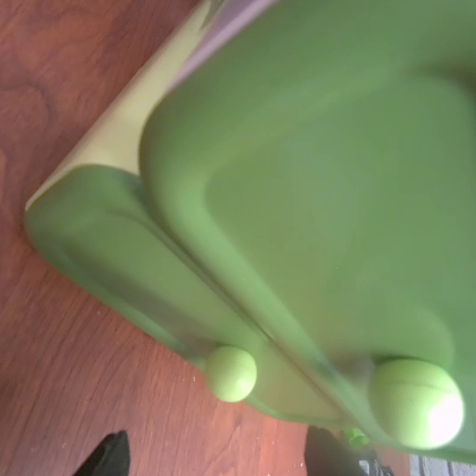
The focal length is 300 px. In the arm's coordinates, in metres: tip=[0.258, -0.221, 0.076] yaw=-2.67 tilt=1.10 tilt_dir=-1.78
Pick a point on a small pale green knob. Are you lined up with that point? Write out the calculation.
Small pale green knob: at (416, 399)
Spot straight below the gripper: (113, 415)
Gap right in the image ≈ 0.013 m
Gap up in the image ≈ 0.012 m
Image right, in the arm's axes = (cos(yaw), sin(yaw)) = (cos(-2.67), sin(-2.67)) = (-0.891, -0.454)
Image up, in the arm's axes = (-sin(yaw), cos(yaw)) = (0.454, -0.891)
Move = gap right × image right + gap up × image up = 0.013 × (-0.891, -0.454) + 0.012 × (0.454, -0.891) = (-0.006, -0.017) m
New position = tip + move = (0.258, -0.221) + (-0.006, -0.017) = (0.252, -0.238) m
Length of the move = √((-0.006)² + (-0.017)²) = 0.018 m
Lined up (within 0.02 m)? 0.018 < 0.02, so yes
